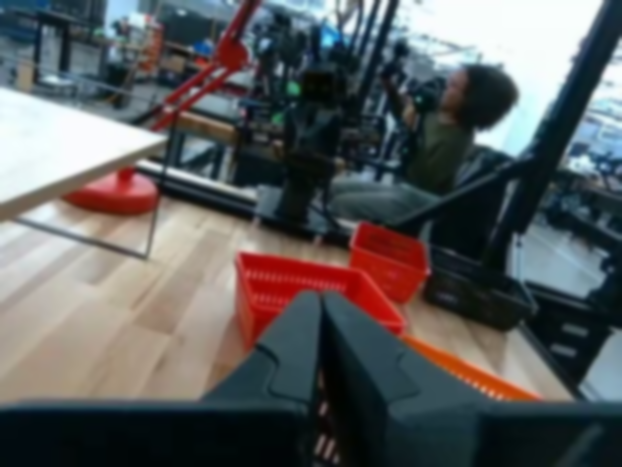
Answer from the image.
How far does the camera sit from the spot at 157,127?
around 67.2 cm
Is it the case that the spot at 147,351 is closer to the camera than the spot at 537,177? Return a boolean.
true
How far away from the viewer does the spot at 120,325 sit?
around 38.9 cm
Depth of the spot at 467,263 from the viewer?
around 77.2 cm
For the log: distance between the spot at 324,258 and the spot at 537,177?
around 37.1 cm
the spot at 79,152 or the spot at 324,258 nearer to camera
the spot at 79,152
